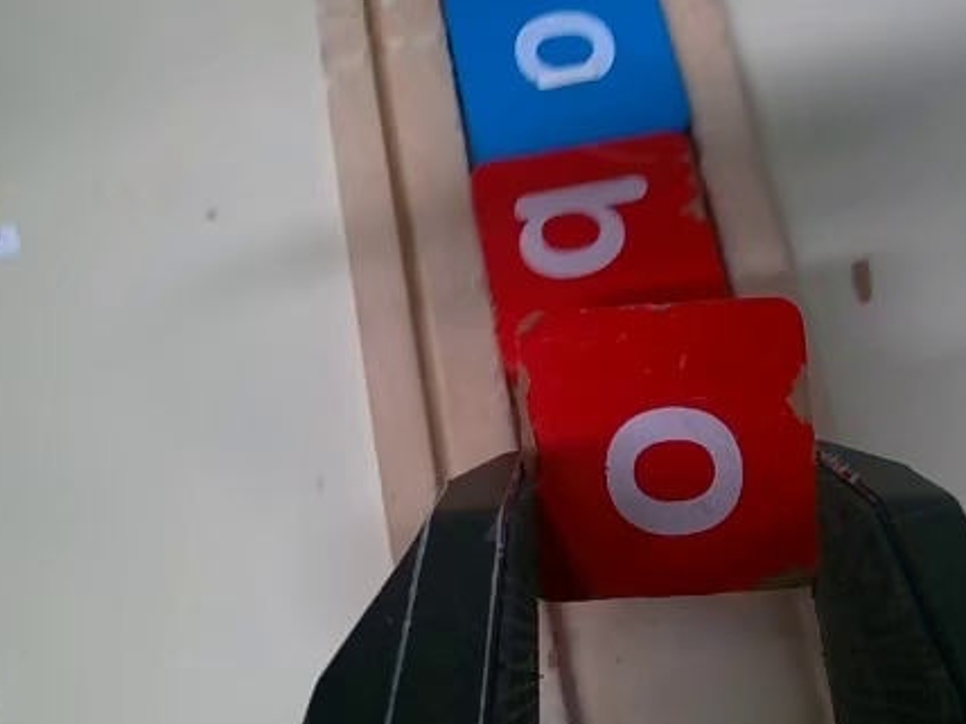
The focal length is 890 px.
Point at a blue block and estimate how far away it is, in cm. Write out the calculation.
Position in the image: (565, 64)
Edges: (457, 71), (668, 36)
Size in pixels = √((668 - 457)² + (71 - 36)²) = 214 px
Actual size ≈ 3.2 cm
Distance = focal length · actual size / size in pixels = 890 · 3.2 / 214 = 13.3 cm
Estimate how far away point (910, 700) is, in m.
0.068
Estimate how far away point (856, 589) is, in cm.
8.1
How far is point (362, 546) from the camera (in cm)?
12.5
